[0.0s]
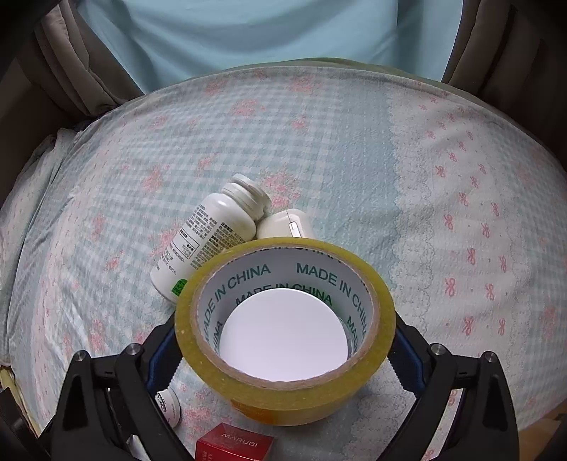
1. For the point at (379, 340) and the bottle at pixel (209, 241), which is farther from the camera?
the bottle at pixel (209, 241)
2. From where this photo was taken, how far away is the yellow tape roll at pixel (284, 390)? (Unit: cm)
approx. 6.1 centimetres
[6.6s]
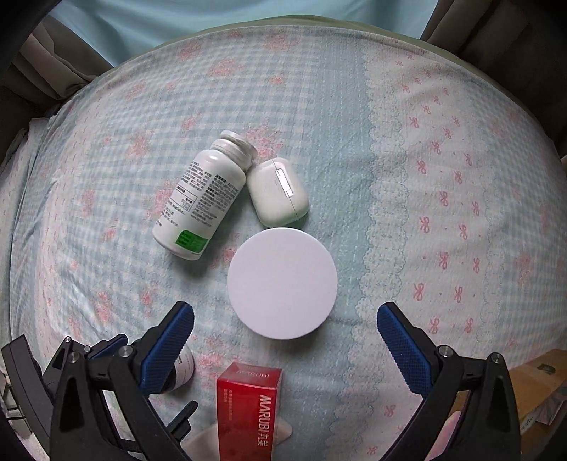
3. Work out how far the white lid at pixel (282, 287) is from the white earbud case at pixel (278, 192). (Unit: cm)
approx. 8.0 centimetres
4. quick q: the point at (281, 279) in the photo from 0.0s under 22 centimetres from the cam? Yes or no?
yes
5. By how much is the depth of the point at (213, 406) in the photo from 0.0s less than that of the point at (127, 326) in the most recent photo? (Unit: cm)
5.1 centimetres
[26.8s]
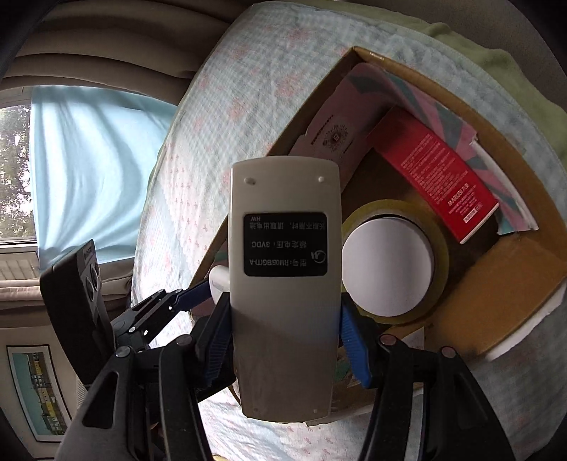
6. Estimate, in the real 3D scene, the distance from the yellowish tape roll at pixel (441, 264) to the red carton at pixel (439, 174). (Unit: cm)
approx. 5.9 centimetres
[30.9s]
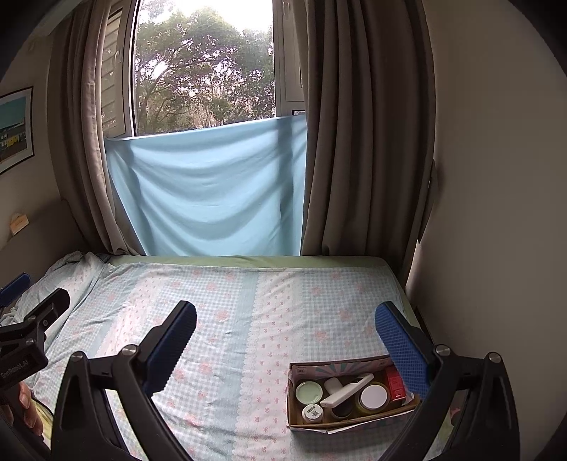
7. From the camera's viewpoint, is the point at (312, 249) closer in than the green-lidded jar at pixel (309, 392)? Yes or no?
no
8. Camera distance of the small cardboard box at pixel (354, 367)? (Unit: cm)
approx. 48.8 centimetres
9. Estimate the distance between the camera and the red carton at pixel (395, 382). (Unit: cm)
approx. 43.8 centimetres
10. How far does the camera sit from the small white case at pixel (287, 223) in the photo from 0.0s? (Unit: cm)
approx. 16.2 centimetres
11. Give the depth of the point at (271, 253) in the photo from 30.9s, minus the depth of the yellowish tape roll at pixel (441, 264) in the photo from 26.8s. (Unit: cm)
118.2 centimetres
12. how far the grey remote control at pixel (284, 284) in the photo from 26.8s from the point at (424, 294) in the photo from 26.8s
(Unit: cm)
approx. 9.2 centimetres
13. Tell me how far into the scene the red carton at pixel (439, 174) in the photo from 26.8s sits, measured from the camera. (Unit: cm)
approx. 11.2 centimetres
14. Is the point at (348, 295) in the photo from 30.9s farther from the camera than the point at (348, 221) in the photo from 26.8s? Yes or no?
yes
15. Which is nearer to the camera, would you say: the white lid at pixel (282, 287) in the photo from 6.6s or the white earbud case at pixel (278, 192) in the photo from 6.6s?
the white lid
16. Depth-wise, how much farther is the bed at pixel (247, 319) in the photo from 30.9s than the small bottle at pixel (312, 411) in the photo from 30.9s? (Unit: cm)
approx. 36.3 centimetres
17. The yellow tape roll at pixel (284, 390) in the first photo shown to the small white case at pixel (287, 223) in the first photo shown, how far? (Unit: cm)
approx. 12.0 centimetres
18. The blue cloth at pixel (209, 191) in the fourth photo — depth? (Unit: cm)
approx. 110.2 centimetres
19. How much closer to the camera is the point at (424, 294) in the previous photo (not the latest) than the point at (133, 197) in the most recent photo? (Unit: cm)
99.6 centimetres
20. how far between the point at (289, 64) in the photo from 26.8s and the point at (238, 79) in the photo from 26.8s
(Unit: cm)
approx. 12.4 centimetres
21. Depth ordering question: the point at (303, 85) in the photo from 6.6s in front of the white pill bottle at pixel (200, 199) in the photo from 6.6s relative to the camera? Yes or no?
no
